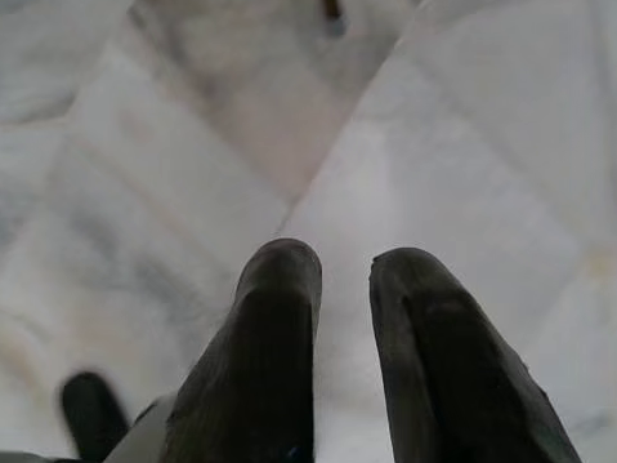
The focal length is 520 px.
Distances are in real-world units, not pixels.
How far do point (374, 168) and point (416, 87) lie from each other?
4.46 inches

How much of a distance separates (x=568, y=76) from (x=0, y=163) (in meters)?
0.728

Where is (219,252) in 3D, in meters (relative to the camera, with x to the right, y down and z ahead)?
(-0.113, 0.026, 0.656)

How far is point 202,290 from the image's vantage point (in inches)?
25.90

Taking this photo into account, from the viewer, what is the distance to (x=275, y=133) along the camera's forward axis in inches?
25.68

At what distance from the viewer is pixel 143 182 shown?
66.2 cm

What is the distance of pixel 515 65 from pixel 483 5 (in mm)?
83

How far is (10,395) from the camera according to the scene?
67.7 cm

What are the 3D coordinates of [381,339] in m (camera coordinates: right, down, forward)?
(0.013, 0.019, 0.090)

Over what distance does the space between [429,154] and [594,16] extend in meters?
0.264

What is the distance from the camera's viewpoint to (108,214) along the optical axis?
66.4cm

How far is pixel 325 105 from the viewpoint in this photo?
64.8cm

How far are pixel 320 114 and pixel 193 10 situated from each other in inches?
8.22

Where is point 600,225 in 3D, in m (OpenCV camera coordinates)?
(0.358, -0.008, 0.629)

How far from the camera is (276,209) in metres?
0.652

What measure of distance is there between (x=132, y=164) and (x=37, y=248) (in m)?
0.165

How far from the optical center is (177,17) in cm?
66.0

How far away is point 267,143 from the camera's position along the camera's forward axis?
25.70 inches
